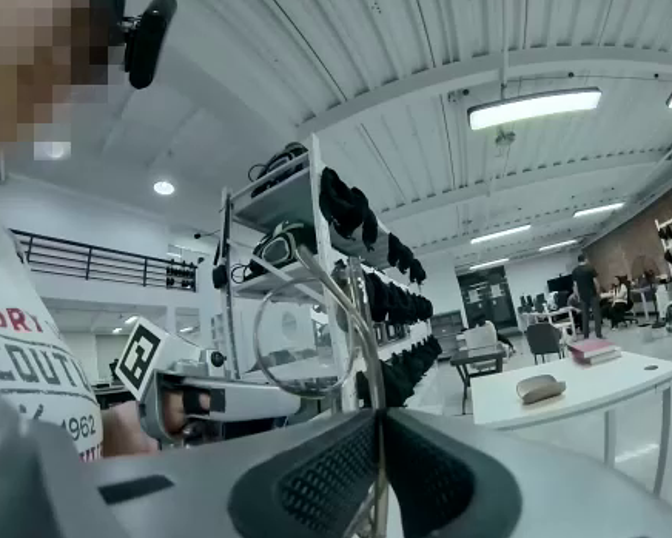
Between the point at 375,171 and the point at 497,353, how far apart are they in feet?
7.889

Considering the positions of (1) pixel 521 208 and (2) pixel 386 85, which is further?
(1) pixel 521 208

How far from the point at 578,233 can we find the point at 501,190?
3115 millimetres

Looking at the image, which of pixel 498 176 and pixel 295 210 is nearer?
pixel 295 210

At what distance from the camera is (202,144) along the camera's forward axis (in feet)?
6.277

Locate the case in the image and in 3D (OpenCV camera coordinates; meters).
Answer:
(540, 387), at (0.651, 0.388, 0.512)

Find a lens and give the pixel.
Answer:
(299, 344)

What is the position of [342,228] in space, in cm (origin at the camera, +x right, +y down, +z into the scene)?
(2.8, -17.7, 103.3)

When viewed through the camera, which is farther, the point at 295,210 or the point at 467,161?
the point at 467,161

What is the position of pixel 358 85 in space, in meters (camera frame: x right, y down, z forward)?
(0.103, -1.389, 1.542)

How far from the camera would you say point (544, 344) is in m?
1.947

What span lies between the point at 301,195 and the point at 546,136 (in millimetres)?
2828

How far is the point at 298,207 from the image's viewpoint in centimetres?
120.8

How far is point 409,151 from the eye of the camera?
2.252 metres

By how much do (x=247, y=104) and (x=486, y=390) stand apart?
239.9cm

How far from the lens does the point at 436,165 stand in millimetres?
2457

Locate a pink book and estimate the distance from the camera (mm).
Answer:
(592, 347), 589 mm

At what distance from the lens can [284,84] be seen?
1.500 m

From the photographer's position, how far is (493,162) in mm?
2316

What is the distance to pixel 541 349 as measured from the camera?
197.8 cm
